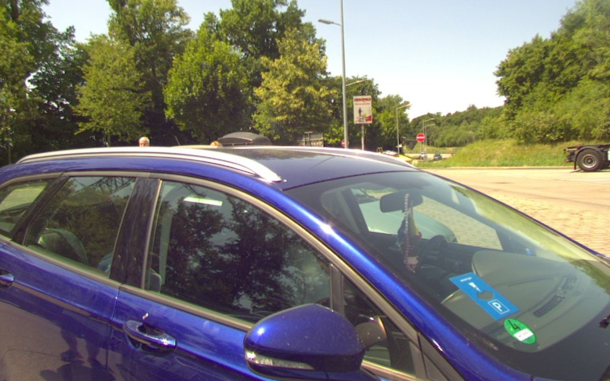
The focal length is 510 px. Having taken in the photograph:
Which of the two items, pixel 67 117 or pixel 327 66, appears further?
pixel 67 117

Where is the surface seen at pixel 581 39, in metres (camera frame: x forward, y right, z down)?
(43.75, 22.89, -12.24)

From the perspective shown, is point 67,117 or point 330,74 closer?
point 330,74

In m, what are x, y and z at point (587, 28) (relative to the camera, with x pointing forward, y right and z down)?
(48.84, 26.12, -14.69)

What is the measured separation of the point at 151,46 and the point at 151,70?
120 inches

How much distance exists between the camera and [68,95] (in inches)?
1414

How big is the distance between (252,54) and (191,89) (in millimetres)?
40160

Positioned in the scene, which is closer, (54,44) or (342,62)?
(342,62)

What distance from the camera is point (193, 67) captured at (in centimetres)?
3440

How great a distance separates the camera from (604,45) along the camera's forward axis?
1757 inches

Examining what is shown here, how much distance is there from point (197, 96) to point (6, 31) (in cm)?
1214

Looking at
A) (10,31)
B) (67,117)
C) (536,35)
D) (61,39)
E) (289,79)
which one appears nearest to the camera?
(289,79)

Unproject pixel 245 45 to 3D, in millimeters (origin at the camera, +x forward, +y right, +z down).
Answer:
(70440, -8354, -19821)

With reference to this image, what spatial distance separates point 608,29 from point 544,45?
5068mm

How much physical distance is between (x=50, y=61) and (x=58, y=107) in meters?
3.77

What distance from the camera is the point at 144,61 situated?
44.5m

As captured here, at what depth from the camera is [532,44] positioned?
48877 millimetres

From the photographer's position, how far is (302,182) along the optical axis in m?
2.52

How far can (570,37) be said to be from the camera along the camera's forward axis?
164 ft

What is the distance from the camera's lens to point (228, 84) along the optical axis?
3416 cm

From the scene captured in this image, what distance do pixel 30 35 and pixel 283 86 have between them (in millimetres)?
21345

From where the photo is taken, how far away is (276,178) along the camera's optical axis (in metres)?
2.59

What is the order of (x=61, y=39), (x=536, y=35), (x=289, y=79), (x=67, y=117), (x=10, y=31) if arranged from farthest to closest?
(x=536, y=35)
(x=61, y=39)
(x=67, y=117)
(x=10, y=31)
(x=289, y=79)
